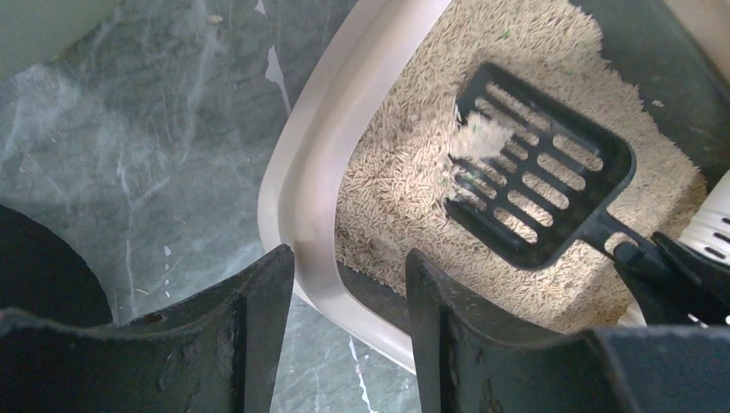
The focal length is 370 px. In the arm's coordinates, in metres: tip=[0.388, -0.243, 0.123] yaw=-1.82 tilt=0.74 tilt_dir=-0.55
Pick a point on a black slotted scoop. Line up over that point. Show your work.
Black slotted scoop: at (538, 193)
Going straight down, the gripper lands at: (312, 203)
Error right in the image ≈ 0.154 m
Error up in the image ≈ 0.008 m
Image right, in the arm's axes = (cos(yaw), sin(yaw)) = (cos(-1.82), sin(-1.82)) = (-0.247, -0.969)
Image up, in the arm's axes = (-sin(yaw), cos(yaw)) = (0.969, -0.247)
Move = error right * image right + error up * image up = 0.154 * (-0.247, -0.969) + 0.008 * (0.969, -0.247) = (-0.030, -0.151) m
New position = tip + move = (0.388, -0.243) + (-0.030, -0.151) = (0.358, -0.394) m
Length of the move = sqrt((-0.030)^2 + (-0.151)^2) = 0.154 m
Lined up before the move (within 0.02 m)? 0.154 >= 0.02, so no
